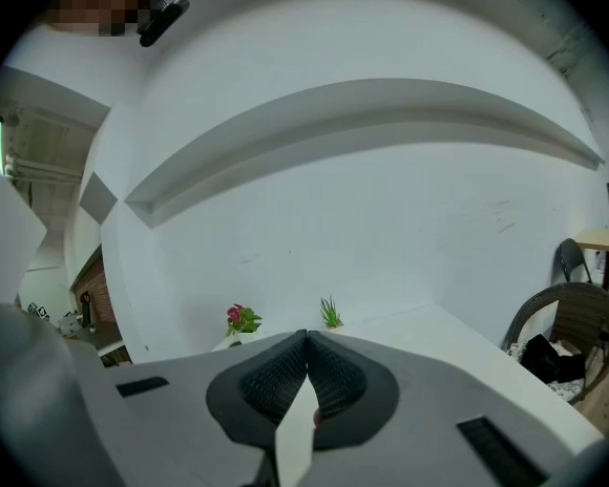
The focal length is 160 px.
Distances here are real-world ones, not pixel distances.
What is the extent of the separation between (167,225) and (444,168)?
1.226 meters

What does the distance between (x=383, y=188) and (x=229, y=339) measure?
0.809 meters

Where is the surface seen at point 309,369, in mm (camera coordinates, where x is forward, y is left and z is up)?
(93, -3, -89)

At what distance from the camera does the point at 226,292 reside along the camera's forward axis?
58.5 cm

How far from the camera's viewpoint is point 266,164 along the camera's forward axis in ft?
1.813

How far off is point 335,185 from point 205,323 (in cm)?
80.0

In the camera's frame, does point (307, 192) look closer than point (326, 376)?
No

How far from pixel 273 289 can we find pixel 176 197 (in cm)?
64.5

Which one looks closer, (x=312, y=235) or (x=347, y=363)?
(x=347, y=363)

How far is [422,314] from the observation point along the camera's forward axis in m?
0.420

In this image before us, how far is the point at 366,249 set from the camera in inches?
19.37

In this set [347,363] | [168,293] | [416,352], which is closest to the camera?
[347,363]

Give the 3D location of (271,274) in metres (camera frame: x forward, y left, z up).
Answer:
(0.549, 0.118, -0.110)

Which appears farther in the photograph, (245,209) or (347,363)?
(245,209)

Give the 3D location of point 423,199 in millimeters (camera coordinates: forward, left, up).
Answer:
(456, -403, 152)

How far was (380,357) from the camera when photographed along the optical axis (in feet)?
0.209

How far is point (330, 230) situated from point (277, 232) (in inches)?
7.06

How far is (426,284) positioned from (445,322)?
5.86 inches

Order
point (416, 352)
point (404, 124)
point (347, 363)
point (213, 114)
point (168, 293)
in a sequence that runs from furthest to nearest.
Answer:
point (168, 293)
point (404, 124)
point (213, 114)
point (416, 352)
point (347, 363)

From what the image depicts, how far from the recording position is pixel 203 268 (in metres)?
0.606

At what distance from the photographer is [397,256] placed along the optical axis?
47.4 centimetres

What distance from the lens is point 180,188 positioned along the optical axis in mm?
635

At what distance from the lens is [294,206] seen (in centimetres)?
53.4
